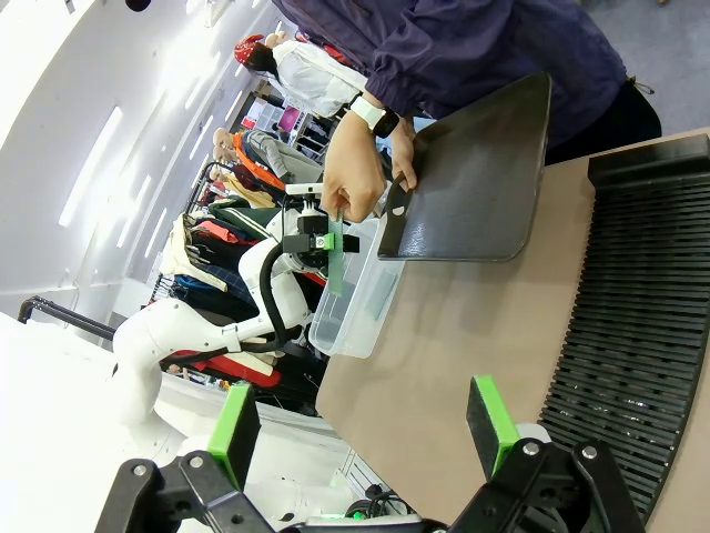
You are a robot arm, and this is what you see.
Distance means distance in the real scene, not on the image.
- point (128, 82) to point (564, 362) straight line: 347 cm.
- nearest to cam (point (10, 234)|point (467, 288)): Point (467, 288).
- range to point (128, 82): 264 cm.
